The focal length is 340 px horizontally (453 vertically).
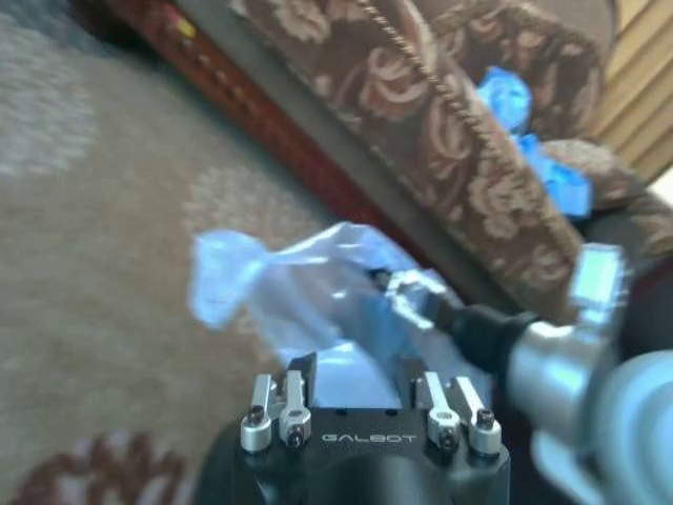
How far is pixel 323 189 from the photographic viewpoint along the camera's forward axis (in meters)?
0.885

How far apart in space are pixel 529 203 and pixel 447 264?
258 mm

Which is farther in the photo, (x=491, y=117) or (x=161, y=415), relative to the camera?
(x=491, y=117)

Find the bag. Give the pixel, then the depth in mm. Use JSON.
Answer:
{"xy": [306, 295], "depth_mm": 347}

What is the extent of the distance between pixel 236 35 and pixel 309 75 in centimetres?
18.2

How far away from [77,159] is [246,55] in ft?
1.178

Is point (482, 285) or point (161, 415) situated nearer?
point (161, 415)

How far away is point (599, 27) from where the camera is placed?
161.3cm

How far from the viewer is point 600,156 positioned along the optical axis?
124.5cm

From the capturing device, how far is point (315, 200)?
104.0cm

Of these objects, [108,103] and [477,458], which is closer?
[477,458]

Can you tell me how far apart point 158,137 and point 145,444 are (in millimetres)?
484

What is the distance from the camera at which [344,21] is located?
65.3cm

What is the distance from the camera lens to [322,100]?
78.9 centimetres

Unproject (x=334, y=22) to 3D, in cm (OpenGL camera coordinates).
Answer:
(-1.3, 33.3, -65.0)

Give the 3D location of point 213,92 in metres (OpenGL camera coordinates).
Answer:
(-0.287, 0.277, -0.768)

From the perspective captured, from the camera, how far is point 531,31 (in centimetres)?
132.2

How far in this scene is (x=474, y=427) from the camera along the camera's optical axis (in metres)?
0.124
